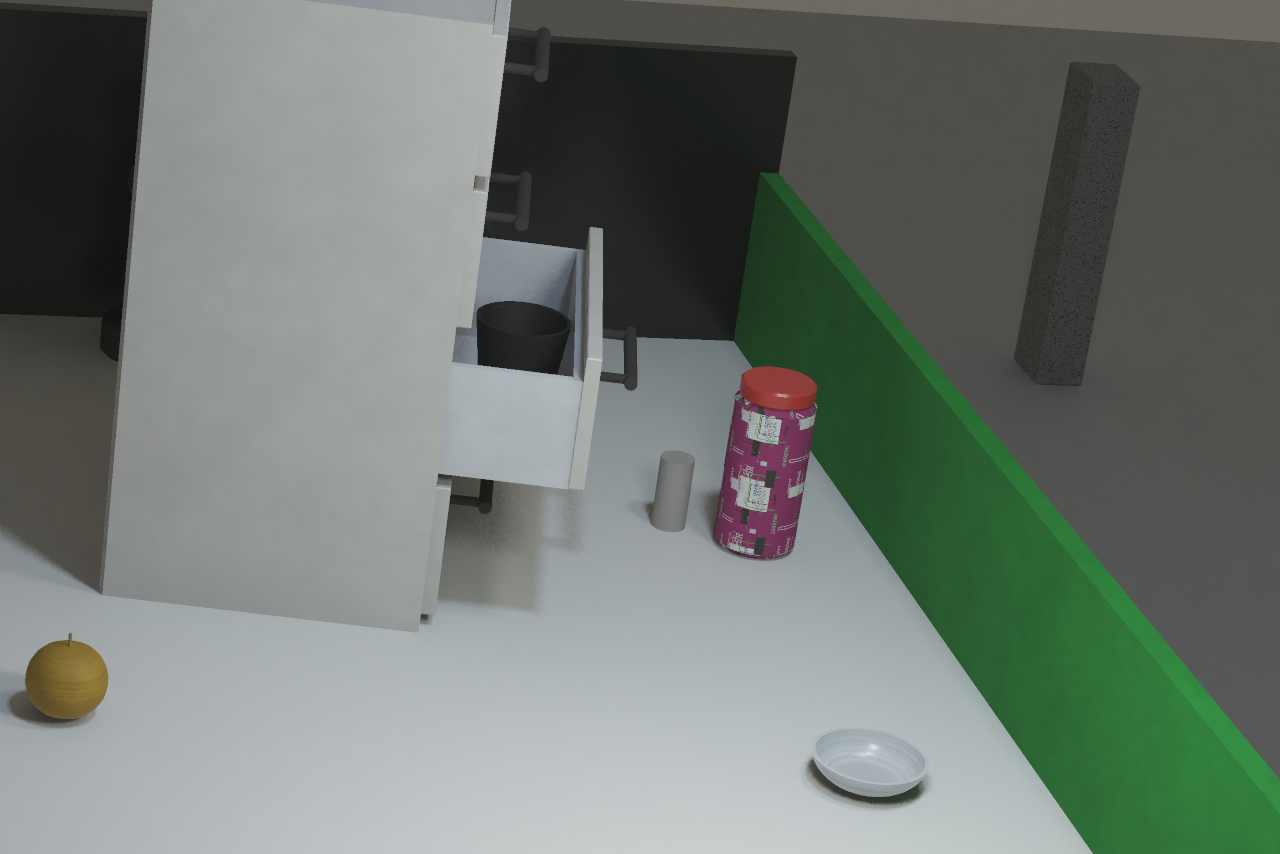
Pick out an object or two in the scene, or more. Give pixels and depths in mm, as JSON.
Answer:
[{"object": "cylinder", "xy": [672, 491], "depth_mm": 2984}]

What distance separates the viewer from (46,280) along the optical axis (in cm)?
325.2

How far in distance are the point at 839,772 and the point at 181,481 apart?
0.558 meters

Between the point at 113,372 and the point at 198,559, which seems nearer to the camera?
the point at 198,559

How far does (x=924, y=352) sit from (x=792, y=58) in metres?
0.475

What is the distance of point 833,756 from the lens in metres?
2.633

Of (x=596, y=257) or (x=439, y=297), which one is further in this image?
(x=596, y=257)

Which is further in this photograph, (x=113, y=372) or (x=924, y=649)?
(x=113, y=372)

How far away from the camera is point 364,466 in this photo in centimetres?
269.6

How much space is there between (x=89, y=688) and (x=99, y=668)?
0.018 meters

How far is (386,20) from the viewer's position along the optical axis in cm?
256.0

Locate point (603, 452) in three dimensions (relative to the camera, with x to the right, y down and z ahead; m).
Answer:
(-0.033, 0.023, 3.143)

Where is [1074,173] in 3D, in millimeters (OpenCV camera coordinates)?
(689, -402, 5497)

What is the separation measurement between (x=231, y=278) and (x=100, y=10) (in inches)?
24.74

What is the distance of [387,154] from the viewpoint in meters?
2.599

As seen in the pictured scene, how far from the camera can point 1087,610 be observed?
2.586 metres

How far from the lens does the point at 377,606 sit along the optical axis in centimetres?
274.2

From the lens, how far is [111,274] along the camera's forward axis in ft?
10.712
